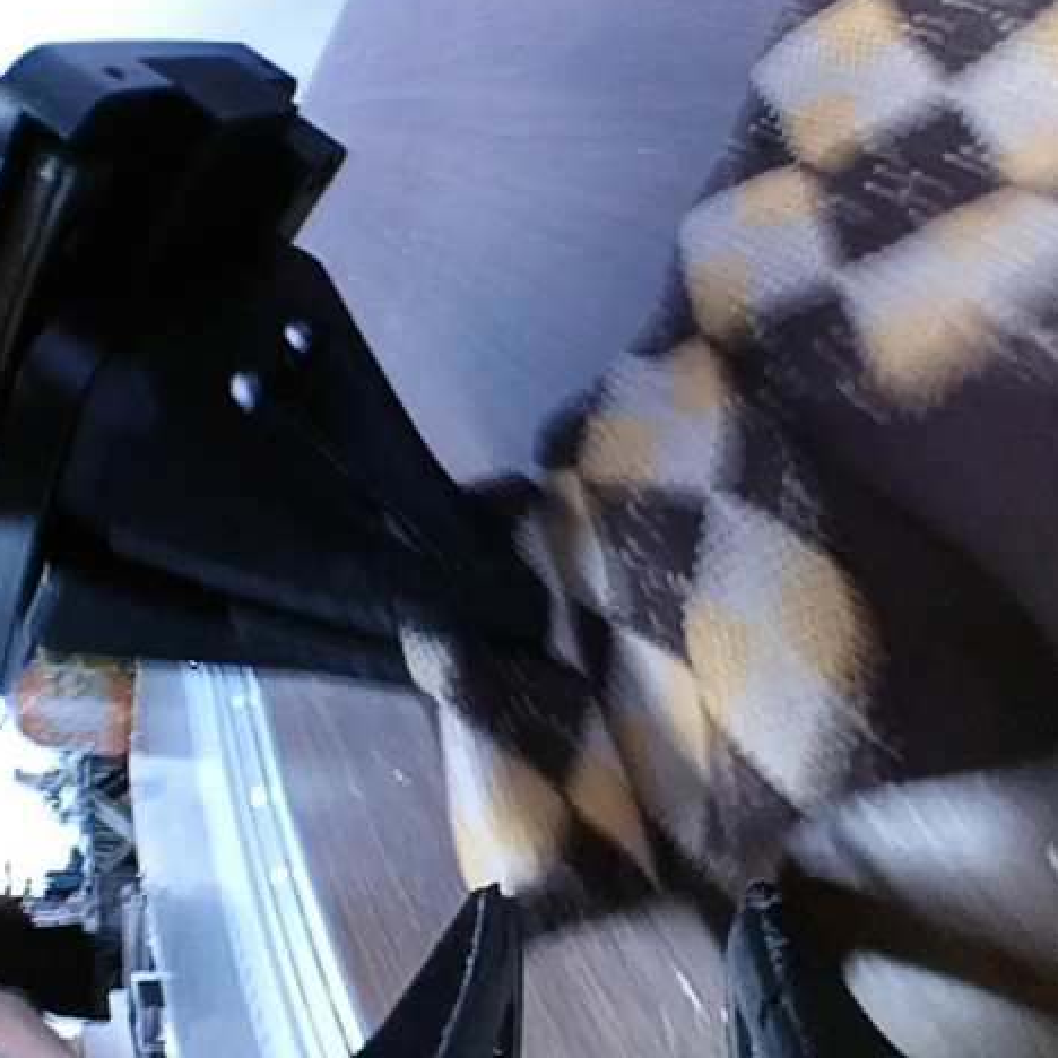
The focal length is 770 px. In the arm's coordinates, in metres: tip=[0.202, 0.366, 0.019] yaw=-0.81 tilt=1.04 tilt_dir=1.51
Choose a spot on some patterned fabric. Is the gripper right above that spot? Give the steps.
Patterned fabric: pixel (955, 170)
Going straight down, the gripper lands at: (696, 903)
Gap right in the picture ≈ 0.054 m
Gap up in the picture ≈ 0.090 m
Picture right, in the arm's axes = (cos(yaw), sin(yaw)) = (cos(-0.81), sin(-0.81)) = (0.689, -0.724)
Picture up, in the arm's axes = (-sin(yaw), cos(yaw)) = (0.724, 0.689)
Move = gap right × picture right + gap up × picture up = 0.054 × (0.689, -0.724) + 0.090 × (0.724, 0.689) = (0.102, 0.023) m
Goal = tip + move = (0.202, 0.366) + (0.102, 0.023) = (0.304, 0.389) m
Distance to move = √(0.102² + 0.023²) = 0.105 m
Lined up (within 0.02 m)? 0.105 ≥ 0.02, so no
